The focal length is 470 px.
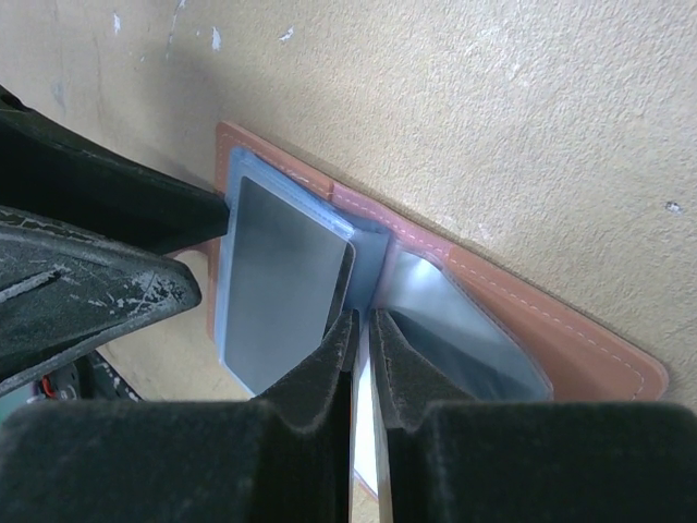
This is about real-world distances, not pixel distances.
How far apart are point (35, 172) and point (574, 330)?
0.562ft

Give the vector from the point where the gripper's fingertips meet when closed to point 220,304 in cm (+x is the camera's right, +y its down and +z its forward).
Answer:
(-5.7, 0.0, 4.4)

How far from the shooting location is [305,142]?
0.507ft

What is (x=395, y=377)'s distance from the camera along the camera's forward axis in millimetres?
89

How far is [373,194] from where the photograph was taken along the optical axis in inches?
5.59

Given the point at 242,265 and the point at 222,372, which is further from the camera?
the point at 222,372

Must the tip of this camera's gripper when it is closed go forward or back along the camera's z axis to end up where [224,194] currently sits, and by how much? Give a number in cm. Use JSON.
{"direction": "forward", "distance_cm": 3.9}

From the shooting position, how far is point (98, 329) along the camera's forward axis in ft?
0.441

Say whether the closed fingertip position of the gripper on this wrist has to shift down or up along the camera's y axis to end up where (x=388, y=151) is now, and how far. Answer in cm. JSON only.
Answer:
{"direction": "up", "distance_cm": 4.9}

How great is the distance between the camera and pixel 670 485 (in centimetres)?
2.9

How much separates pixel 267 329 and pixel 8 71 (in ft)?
0.901

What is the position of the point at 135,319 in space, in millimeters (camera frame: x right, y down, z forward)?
(-59, 16, 134)

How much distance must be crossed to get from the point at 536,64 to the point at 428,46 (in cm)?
2.8

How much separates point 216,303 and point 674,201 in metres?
0.179

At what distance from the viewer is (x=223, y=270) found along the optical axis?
18.5 cm

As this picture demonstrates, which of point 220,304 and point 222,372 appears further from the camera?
point 222,372

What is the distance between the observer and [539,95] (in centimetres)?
10.4

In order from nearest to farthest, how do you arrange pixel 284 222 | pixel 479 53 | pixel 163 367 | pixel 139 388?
pixel 479 53 < pixel 284 222 < pixel 163 367 < pixel 139 388

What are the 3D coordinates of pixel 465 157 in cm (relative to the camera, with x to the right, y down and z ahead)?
(3.0, -2.6, 11.9)

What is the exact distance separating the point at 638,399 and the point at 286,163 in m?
0.123

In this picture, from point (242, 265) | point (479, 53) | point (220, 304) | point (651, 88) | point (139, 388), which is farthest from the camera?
point (139, 388)

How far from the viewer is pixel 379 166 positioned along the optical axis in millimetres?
138

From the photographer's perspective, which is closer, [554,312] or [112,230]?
[554,312]

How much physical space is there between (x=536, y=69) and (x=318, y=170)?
7.4 cm

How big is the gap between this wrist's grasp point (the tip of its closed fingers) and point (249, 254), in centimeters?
4.9

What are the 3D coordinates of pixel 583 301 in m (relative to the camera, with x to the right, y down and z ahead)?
(0.056, 0.009, 0.109)

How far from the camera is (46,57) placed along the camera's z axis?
267mm
